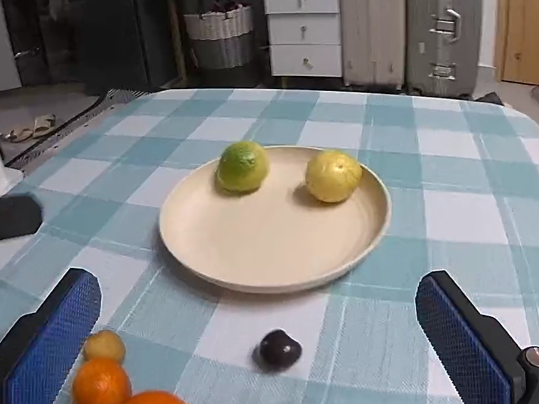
- Should the camera swing right or left to bring the small yellowish fruit near [104, 347] toward the centre of the view?
= left
- When the wrist drifts right in the image from above the yellow lemon near [333, 177], is it going away from or toward the green citrus near [242, 166]?
= away from
- Going straight to the small yellowish fruit near [104, 347] from the yellow lemon near [333, 177], does the wrist move toward the image's right or left side?
= left
